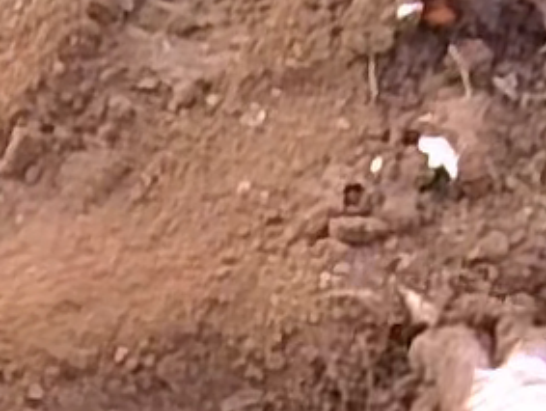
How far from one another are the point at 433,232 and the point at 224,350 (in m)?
0.120

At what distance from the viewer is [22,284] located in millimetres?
621

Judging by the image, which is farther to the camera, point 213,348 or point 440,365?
point 213,348

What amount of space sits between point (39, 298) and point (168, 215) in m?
0.089

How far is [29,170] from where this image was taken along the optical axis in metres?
0.671

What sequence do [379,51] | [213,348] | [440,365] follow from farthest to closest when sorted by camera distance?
[379,51]
[213,348]
[440,365]

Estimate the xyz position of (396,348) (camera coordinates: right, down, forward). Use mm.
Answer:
(57, 66, 560)

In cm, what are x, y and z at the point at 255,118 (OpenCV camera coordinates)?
(-0.9, -4.7, 65.6)

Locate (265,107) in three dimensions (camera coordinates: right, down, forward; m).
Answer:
(-0.004, -0.053, 0.657)

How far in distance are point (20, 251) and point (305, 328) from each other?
172 millimetres

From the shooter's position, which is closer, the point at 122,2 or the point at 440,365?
the point at 440,365

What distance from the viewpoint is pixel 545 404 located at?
1.549 ft

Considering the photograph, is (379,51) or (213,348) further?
(379,51)

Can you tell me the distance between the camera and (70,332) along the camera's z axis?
557 millimetres

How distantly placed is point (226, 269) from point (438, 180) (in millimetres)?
118

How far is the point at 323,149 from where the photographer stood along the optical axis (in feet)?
2.095

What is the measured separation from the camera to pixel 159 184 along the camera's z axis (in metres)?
0.661

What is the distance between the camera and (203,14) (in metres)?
0.721

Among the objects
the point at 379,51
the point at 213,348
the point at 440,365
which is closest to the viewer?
the point at 440,365

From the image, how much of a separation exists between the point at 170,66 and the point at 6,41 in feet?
0.455

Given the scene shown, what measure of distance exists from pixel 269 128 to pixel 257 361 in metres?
0.142

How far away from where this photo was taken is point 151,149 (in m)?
0.672

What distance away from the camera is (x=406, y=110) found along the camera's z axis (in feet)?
2.111
